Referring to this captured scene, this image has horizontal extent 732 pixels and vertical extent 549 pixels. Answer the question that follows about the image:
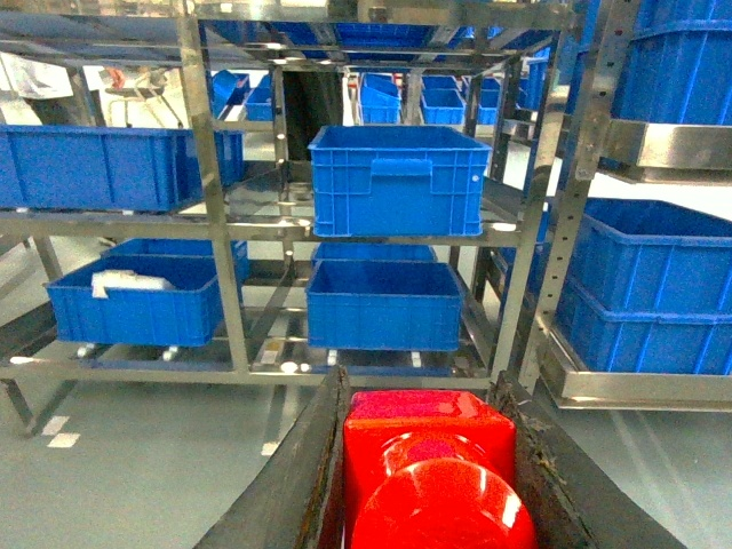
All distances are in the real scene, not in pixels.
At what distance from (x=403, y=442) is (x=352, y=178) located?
2.502 feet

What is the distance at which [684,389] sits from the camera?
1.056 m

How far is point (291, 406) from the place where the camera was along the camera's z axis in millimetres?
1458

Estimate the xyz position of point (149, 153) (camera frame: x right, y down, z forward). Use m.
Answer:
(-0.473, -0.280, 0.970)

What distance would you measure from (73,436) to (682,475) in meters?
1.714

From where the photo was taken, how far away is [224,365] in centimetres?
120.5

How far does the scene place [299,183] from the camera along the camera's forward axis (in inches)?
63.77

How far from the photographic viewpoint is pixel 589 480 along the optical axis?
0.225 feet

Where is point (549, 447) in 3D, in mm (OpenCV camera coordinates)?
(28, 26, 73)

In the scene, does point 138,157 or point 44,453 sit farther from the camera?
point 44,453

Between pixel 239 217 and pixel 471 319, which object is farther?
pixel 471 319

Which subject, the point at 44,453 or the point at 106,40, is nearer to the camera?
the point at 106,40

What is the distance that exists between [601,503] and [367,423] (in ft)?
0.125

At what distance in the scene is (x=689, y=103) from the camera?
2.483 ft

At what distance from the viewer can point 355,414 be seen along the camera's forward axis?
0.274 ft

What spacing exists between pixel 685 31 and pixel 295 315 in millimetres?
1306

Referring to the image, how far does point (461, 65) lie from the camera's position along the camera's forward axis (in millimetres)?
1250
